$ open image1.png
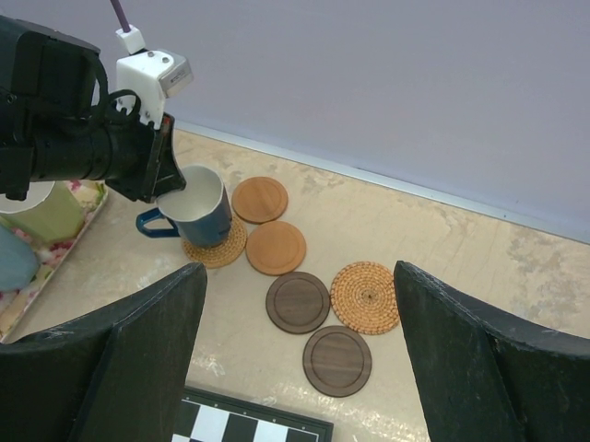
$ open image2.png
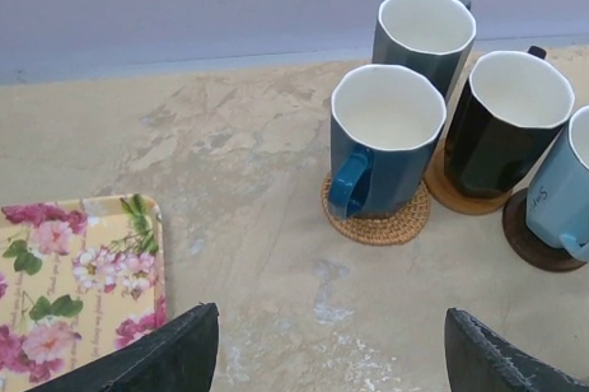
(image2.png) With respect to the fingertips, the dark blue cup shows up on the right side of the frame.
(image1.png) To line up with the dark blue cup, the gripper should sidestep left.
